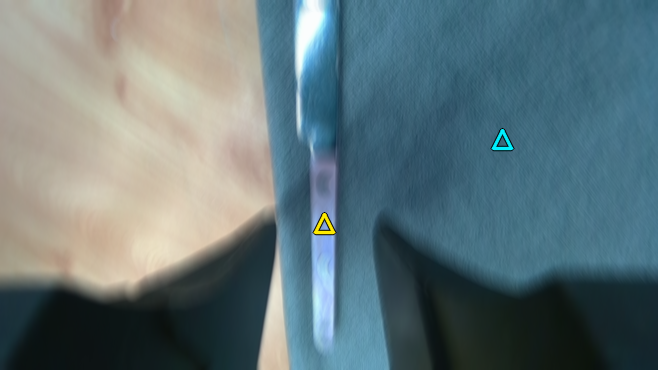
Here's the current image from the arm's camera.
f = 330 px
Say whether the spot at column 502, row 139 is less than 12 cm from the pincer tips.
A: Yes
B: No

A: Yes

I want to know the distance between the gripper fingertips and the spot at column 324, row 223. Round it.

1 cm

